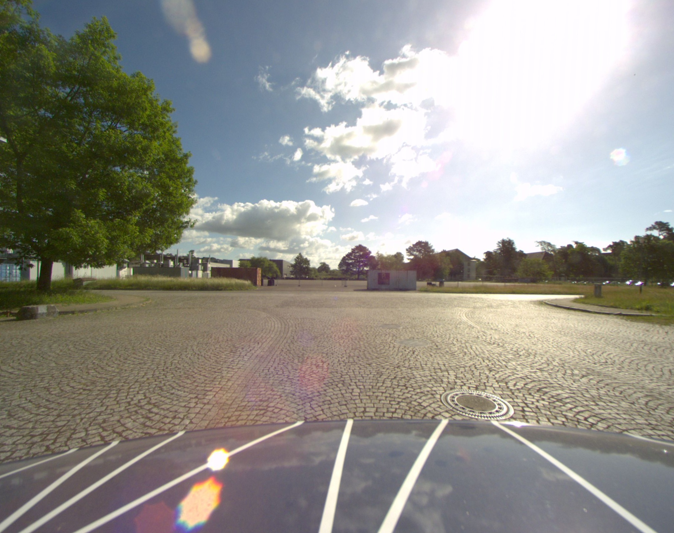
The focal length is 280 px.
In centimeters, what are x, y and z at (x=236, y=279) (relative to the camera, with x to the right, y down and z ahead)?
(-1237, 173, 3559)

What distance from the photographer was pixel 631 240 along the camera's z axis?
5984cm

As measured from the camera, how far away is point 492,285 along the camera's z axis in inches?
1359

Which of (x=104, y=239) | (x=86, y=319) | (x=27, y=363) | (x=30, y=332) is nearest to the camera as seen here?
(x=27, y=363)

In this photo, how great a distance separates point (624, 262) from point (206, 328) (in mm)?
85204

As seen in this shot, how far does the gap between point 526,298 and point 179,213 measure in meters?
25.8

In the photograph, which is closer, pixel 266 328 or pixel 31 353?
pixel 31 353

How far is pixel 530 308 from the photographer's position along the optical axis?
14.2 meters

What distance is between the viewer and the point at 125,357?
5.65m

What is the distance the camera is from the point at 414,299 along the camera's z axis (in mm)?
18975

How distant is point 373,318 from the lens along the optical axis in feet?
35.5

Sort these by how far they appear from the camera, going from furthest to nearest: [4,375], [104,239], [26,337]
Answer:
[104,239] → [26,337] → [4,375]

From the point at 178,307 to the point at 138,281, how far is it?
21.8 metres

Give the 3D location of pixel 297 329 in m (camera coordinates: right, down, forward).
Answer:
(-1.20, 1.98, 8.73)

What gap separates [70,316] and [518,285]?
4150 cm

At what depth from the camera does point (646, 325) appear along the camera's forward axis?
887 cm

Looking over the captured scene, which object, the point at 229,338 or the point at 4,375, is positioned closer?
the point at 4,375

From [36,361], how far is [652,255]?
85.5 m

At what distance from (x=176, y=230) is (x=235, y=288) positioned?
14.6 meters

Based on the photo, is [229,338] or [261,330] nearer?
[229,338]

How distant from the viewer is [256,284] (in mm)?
38404

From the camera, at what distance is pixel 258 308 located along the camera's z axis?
1412 centimetres

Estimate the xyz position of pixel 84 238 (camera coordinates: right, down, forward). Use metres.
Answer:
(-10.13, -1.11, 11.93)
